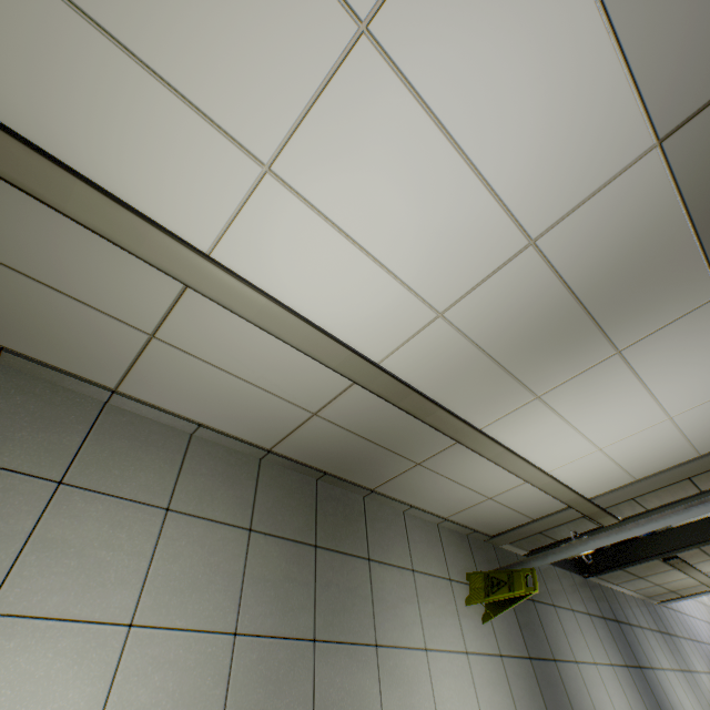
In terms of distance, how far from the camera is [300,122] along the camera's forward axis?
3.85 feet

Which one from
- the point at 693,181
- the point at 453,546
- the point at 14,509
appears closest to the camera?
the point at 693,181

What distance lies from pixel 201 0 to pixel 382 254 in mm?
935

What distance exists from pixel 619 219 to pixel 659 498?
3377 millimetres

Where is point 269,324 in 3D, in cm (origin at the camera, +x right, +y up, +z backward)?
(-40, 14, -167)

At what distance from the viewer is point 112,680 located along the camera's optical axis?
55.1 inches

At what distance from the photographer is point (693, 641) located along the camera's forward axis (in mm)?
7145

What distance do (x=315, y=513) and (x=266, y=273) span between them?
180 cm

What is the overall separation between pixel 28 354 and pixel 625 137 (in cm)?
274

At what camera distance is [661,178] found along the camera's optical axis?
1.37 meters

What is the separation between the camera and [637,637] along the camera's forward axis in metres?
5.28

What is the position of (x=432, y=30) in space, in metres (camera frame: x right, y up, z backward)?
(0.23, 0.95, -1.04)

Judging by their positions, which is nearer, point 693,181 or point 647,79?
point 647,79

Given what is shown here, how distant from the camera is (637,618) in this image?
5730mm

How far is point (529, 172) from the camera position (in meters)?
1.33

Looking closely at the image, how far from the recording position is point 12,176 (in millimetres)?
1184

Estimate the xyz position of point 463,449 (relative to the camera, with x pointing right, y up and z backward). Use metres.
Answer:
(0.80, -0.70, -2.62)

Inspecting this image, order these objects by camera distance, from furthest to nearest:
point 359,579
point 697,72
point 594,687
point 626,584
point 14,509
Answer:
point 626,584 > point 594,687 > point 359,579 > point 14,509 > point 697,72

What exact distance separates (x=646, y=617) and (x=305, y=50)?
8.94m

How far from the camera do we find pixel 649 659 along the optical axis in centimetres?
512

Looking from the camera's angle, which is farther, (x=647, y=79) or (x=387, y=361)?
(x=387, y=361)

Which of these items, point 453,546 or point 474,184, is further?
point 453,546

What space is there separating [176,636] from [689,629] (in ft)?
35.2
